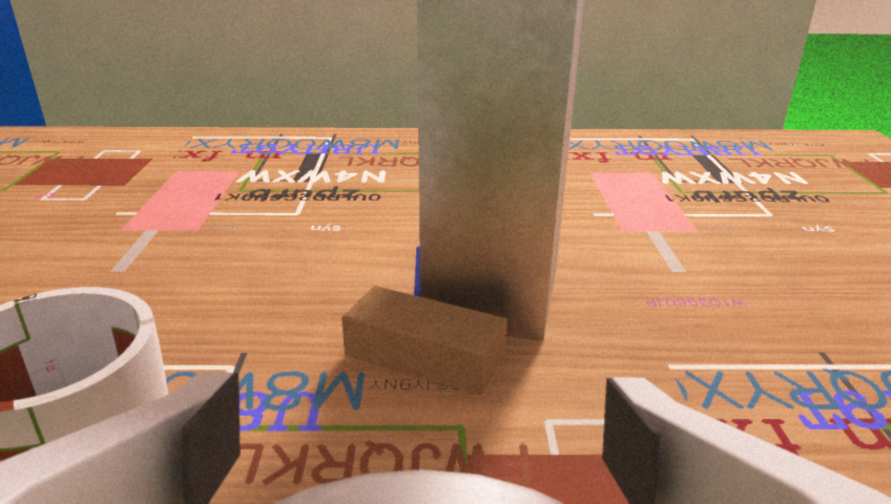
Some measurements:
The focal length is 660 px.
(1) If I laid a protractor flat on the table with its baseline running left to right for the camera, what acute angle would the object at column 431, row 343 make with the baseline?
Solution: 24°
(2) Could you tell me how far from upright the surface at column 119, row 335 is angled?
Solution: 2°
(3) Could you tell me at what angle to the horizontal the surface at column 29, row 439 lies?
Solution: 88°
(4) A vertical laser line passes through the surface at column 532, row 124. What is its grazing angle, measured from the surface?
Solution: 0°
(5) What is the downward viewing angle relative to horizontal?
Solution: 29°
